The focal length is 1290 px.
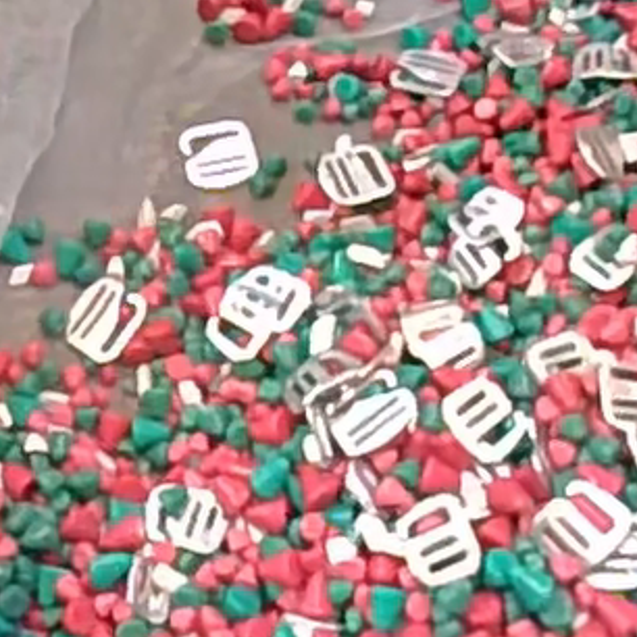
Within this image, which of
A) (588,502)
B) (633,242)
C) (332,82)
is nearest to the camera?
(588,502)

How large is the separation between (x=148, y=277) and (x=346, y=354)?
0.332ft

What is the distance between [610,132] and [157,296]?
0.738 feet

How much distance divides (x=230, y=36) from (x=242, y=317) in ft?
0.528

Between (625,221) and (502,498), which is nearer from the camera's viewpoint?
(502,498)

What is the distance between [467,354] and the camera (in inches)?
21.65

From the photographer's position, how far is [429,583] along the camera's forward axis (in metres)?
0.488

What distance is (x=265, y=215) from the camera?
1.974 ft

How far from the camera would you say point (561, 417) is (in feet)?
1.730

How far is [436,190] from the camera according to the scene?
606 mm

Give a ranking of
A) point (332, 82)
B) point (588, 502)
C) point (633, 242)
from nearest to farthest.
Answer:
point (588, 502) → point (633, 242) → point (332, 82)

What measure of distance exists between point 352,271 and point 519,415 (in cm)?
10.5

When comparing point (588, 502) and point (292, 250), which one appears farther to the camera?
point (292, 250)

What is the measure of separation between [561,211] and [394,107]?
0.326 feet

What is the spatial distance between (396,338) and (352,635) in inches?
4.93

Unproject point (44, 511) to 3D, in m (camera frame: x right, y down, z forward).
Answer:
(-0.111, 0.078, 0.521)

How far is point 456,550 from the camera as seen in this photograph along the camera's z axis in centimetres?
49.2

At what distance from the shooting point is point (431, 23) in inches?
25.65

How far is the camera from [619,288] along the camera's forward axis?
21.91 inches

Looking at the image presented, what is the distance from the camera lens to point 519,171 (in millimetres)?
603

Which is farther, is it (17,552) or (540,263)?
(540,263)

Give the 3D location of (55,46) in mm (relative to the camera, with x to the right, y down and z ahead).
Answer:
(-119, -123, 570)

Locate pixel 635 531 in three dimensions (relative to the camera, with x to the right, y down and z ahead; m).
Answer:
(0.117, 0.078, 0.497)
